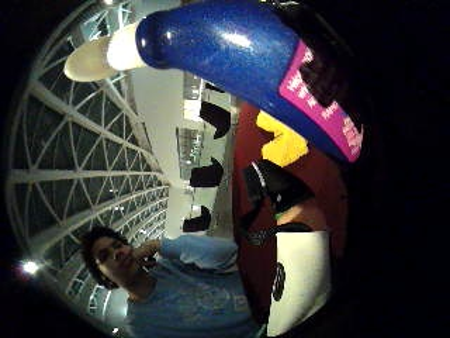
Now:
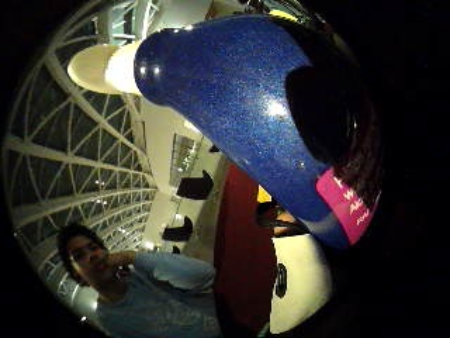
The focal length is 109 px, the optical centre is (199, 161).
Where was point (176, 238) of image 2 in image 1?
[196, 229]
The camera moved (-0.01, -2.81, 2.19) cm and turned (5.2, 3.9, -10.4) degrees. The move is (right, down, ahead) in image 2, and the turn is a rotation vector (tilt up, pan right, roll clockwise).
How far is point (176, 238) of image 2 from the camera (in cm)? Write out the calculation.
Match in image 1: (196, 229)
Lens distortion: too large to triangulate
Depth ~ 226.6 cm
